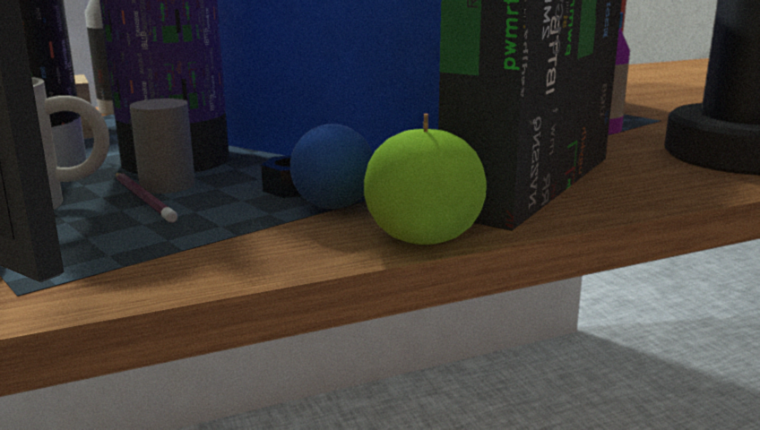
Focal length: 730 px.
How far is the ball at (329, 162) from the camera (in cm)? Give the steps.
Real size ≈ 5.4 cm
Edges: (320, 206), (338, 124)
Size in pixels = √((338 - 320)² + (206 - 124)²) = 84 px
Depth = focal length · real size / size in pixels = 730 · 5.4 / 84 = 46.9 cm
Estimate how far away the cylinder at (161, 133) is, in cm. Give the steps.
Real size ≈ 6.9 cm
Edges: (158, 98), (167, 193)
Size in pixels = √((167 - 158)² + (193 - 98)²) = 95 px
Depth = focal length · real size / size in pixels = 730 · 6.9 / 95 = 53.0 cm
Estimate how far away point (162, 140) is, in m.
0.52
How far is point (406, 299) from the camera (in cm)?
41.5
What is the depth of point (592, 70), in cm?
53.6
